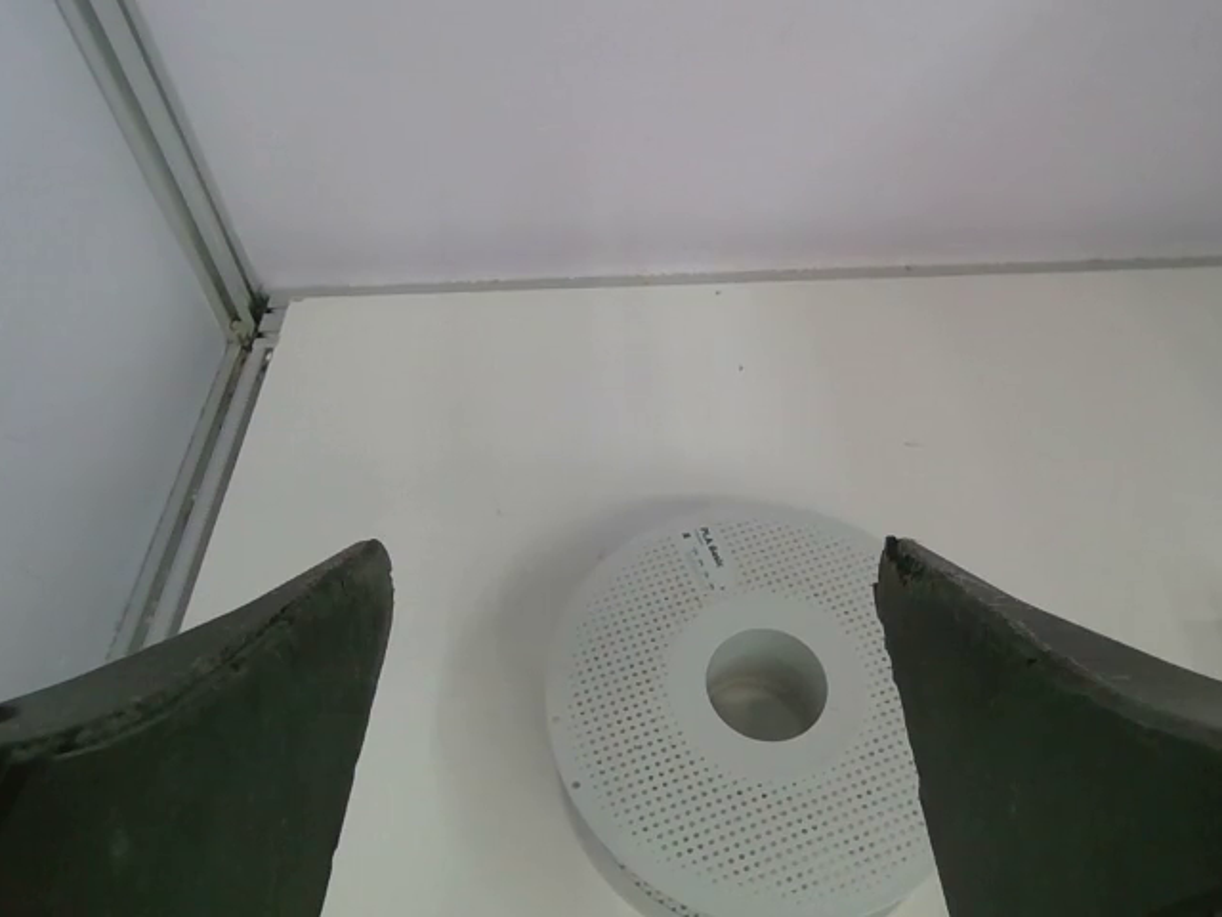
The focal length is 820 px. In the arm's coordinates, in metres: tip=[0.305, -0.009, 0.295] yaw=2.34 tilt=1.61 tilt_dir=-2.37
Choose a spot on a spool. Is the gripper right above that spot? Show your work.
Spool: pixel (669, 650)
Spot straight below the gripper: (643, 890)
Error right in the image ≈ 0.013 m
Error up in the image ≈ 0.101 m
Image right, in the arm's axes = (cos(yaw), sin(yaw)) = (cos(2.34), sin(2.34)) = (-0.696, 0.718)
Image up, in the arm's axes = (-sin(yaw), cos(yaw)) = (-0.718, -0.696)
Move = error right * image right + error up * image up = 0.013 * (-0.696, 0.718) + 0.101 * (-0.718, -0.696) = (-0.082, -0.061) m
Goal = tip + move = (0.305, -0.009) + (-0.082, -0.061) = (0.223, -0.070) m
Length of the move = sqrt((-0.082)^2 + (-0.061)^2) = 0.102 m
Lined up (within 0.02 m)? 0.102 >= 0.02, so no
